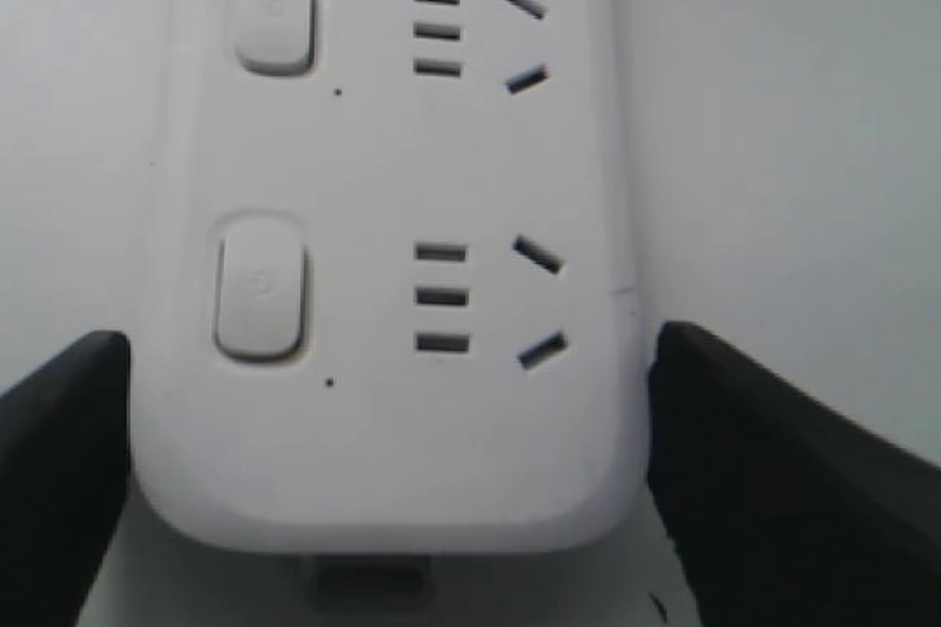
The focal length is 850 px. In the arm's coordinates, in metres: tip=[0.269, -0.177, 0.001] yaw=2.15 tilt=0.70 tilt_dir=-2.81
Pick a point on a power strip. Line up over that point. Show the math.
Power strip: at (388, 343)
Going straight down, the gripper lands at: (394, 423)
Error right in the image: about -0.002 m
Error up in the image: about 0.010 m
Image right, in the arm's axes = (cos(yaw), sin(yaw)) = (cos(2.15), sin(2.15)) = (-0.547, 0.837)
Image up, in the arm's axes = (-sin(yaw), cos(yaw)) = (-0.837, -0.547)
Move = error right * image right + error up * image up = -0.002 * (-0.547, 0.837) + 0.010 * (-0.837, -0.547) = (-0.007, -0.007) m
New position = tip + move = (0.269, -0.177) + (-0.007, -0.007) = (0.262, -0.184) m
Length of the move = sqrt((-0.007)^2 + (-0.007)^2) = 0.010 m
Already lined up (within 0.02 m)? 0.010 < 0.02, so yes
